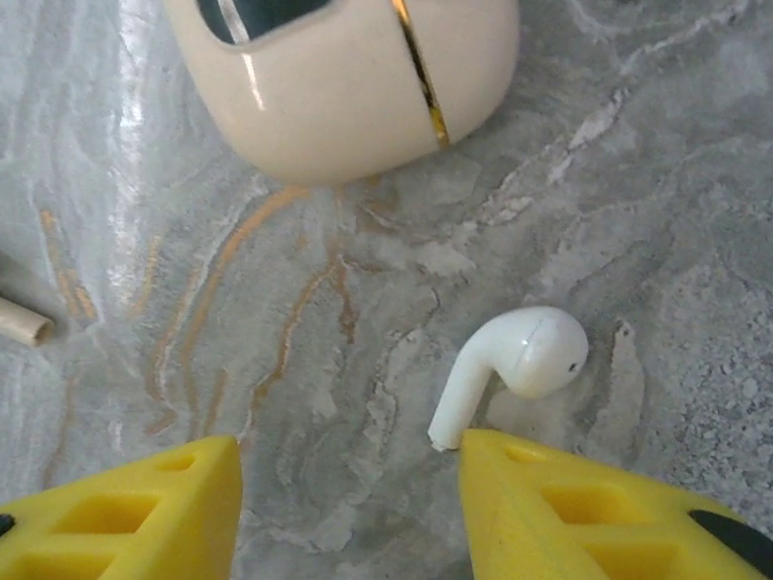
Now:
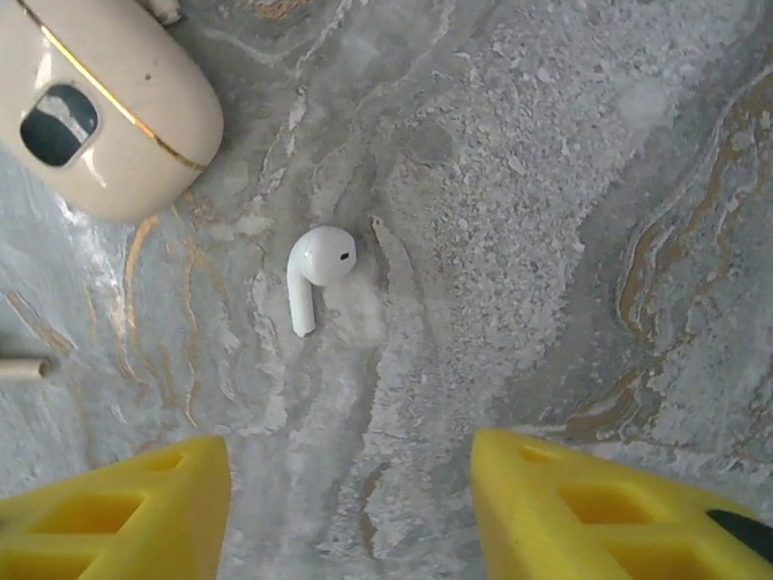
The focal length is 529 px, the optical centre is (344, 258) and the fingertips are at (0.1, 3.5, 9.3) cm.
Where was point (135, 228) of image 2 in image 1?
[268, 193]
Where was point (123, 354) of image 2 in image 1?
[162, 358]
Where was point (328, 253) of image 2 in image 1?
[558, 355]
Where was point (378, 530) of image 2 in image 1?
out of view
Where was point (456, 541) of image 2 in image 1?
out of view
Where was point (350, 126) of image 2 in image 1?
[662, 178]
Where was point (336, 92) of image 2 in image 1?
[669, 120]
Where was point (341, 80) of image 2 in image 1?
[687, 105]
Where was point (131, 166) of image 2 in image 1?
[350, 93]
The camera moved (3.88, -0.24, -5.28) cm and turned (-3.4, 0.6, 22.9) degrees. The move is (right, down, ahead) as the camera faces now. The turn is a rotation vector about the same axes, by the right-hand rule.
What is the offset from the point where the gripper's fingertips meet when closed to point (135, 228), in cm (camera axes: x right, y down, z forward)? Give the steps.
In image 1: (268, 193)
Lens distortion: small
With the camera's turn undone = (268, 193) rotated by (3.4, -0.6, -22.9) degrees = (236, 198)
Shift in x = 236 - 135 = 101 px
Pixels from centre = 236 - 344 = -108 px
Depth = (focal length * move right - pixels from centre * move ahead) / shift = (529 * 3.88 - (-108) * (-5.28)) / 101 = (2052.52 - 570.24) / 101 = 1482.28 / 101 = 14.7 cm
Right of the camera = (x - centre x) * depth / focal length = (135 - 344) * 14.7 / 529 = -5.8 cm
Down from the camera = (y - centre y) * depth / focal length = (228 - 258) * 14.7 / 529 = -0.8 cm
Offset = (right, down, depth) - fingertips = (-5.8, -0.8, 14.7) - (0.1, 3.5, 9.3) = (-5.9, -4.3, 5.4) cm
Between the fingers? no
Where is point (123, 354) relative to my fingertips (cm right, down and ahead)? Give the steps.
In image 1: (162, 358)
Lens distortion: small
With the camera's turn undone = (162, 358) rotated by (3.4, -0.6, -22.9) degrees = (205, 390)
Shift in x = 205 - 123 = 82 px
Pixels from centre = 205 - 344 = -139 px
Depth = (focal length * move right - pixels from centre * move ahead) / shift = (529 * 3.88 - (-139) * (-5.28)) / 82 = (2052.52 - 733.92) / 82 = 1318.6 / 82 = 16.1 cm
Right of the camera = (x - centre x) * depth / focal length = (123 - 344) * 16.1 / 529 = -6.7 cm
Down from the camera = (y - centre y) * depth / focal length = (354 - 258) * 16.1 / 529 = 2.9 cm
Offset = (right, down, depth) - fingertips = (-6.7, 2.9, 16.1) - (0.1, 3.5, 9.3) = (-6.8, -0.6, 6.8) cm
Between the fingers? no
